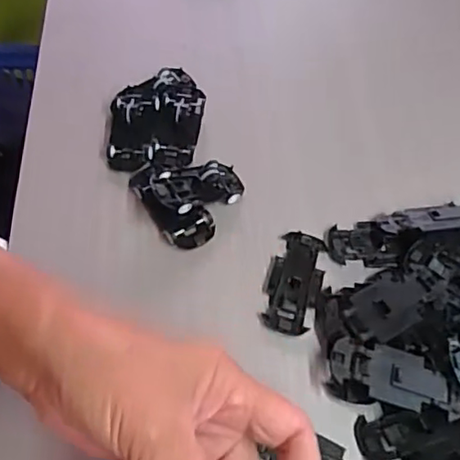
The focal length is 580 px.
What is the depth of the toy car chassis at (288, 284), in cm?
34.3
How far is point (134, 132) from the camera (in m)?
0.392
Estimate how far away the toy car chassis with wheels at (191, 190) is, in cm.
36.7
